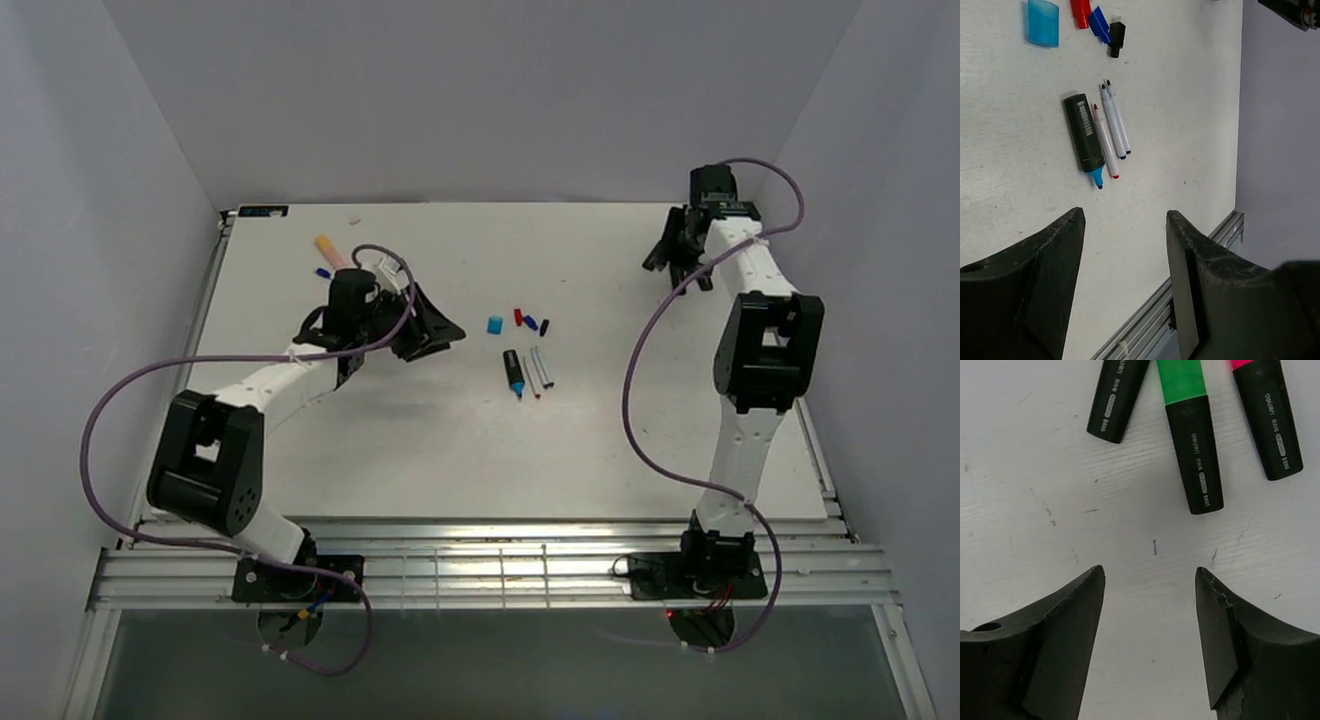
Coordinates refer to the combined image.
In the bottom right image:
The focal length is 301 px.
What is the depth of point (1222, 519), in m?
0.222
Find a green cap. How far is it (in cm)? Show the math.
Position in the image: (1180, 375)
Endpoints: (1160, 379), (1202, 371)
Size in pixels = √((1202 - 1160)² + (379 - 371)²) = 43 px
Real size ≈ 2.6 cm
Depth = focal length × real size / size in pixels = 301 × 2.6 / 43 = 18.2 cm
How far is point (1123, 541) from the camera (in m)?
0.232
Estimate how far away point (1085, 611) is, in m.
0.116
